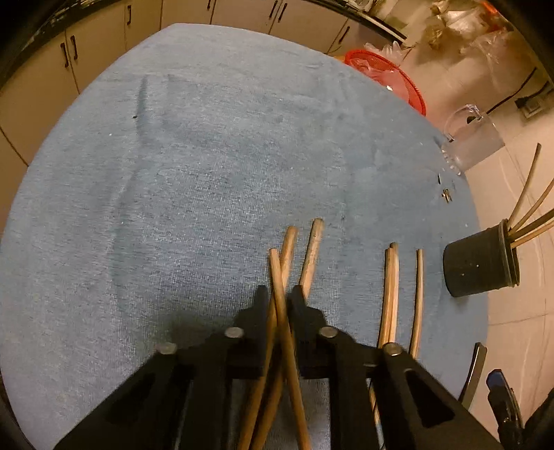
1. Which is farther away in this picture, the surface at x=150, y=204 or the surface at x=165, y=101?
the surface at x=165, y=101
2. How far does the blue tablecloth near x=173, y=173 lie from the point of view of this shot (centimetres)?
12.3 cm
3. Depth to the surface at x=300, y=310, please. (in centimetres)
9.3 cm
